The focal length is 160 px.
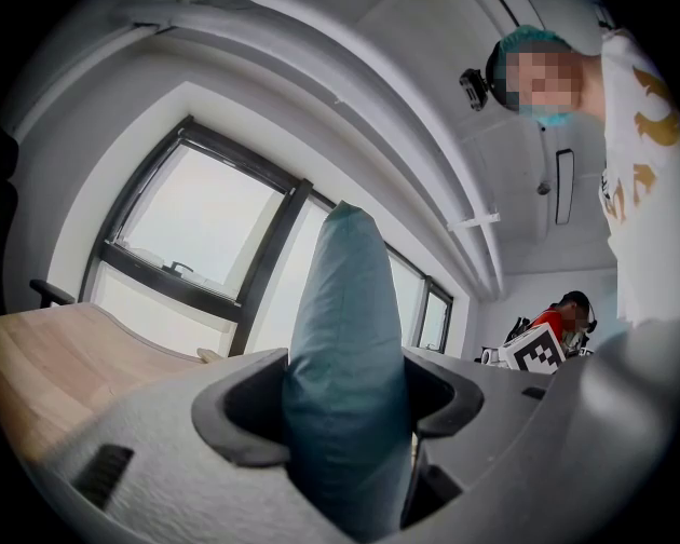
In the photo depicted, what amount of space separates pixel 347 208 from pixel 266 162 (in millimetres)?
1078

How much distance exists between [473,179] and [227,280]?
1580mm

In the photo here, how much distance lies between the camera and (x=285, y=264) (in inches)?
38.55

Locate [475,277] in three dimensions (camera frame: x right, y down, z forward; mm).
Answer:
(1937, 92, 1942)

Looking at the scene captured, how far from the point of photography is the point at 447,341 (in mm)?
2137

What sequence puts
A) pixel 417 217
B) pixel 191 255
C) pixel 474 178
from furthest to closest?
pixel 417 217
pixel 474 178
pixel 191 255

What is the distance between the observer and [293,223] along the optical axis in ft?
3.024

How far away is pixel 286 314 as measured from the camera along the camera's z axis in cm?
96.2

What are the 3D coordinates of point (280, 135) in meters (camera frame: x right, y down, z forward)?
(-0.314, -0.720, 0.673)

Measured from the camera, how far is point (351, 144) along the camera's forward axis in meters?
0.866

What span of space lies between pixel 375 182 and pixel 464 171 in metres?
0.562

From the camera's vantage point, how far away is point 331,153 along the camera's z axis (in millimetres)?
787

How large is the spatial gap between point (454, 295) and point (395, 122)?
2.406 m

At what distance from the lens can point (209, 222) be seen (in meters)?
0.732

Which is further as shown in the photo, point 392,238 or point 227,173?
point 392,238

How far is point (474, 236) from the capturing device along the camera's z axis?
4.251 feet

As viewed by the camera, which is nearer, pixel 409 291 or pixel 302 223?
pixel 302 223
